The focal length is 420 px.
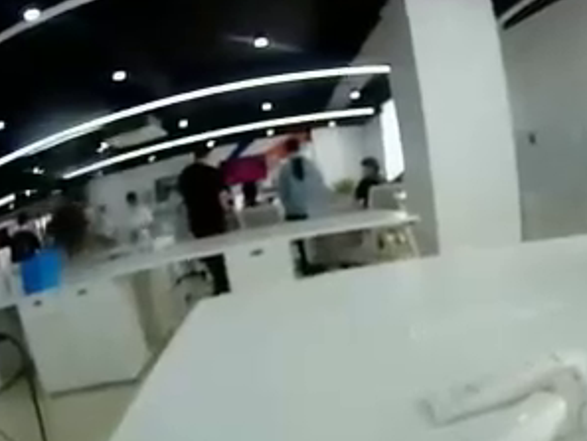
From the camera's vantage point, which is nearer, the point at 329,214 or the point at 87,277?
the point at 87,277

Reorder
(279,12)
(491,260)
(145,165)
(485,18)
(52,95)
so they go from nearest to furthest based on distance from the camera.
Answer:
1. (491,260)
2. (485,18)
3. (279,12)
4. (52,95)
5. (145,165)

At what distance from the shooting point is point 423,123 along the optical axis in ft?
8.899

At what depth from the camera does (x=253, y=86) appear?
5.153m

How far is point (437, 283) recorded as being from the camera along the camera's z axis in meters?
0.905

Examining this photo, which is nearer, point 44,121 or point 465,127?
point 465,127

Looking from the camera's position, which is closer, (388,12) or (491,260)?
(491,260)

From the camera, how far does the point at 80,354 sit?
2.525 metres

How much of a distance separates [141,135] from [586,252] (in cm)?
557.0

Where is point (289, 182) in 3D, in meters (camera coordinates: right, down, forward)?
(-0.046, -0.386, 4.305)

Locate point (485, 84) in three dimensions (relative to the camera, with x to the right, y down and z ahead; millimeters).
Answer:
(1284, -1022, 2631)

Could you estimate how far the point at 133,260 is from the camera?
119.70 inches

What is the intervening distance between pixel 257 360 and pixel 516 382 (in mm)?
405

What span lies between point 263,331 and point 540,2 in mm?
3426

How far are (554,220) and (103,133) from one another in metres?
5.414

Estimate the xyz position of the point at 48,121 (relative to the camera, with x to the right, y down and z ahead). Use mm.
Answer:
(-3110, -1388, 4555)

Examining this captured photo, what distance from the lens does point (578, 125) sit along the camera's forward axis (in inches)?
100.48

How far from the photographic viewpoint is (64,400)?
8.055 feet

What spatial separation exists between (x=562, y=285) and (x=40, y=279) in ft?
10.084

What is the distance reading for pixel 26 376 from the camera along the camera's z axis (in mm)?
2999

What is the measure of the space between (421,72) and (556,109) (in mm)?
1176

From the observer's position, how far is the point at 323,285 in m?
1.072

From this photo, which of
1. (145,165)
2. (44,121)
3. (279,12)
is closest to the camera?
(279,12)
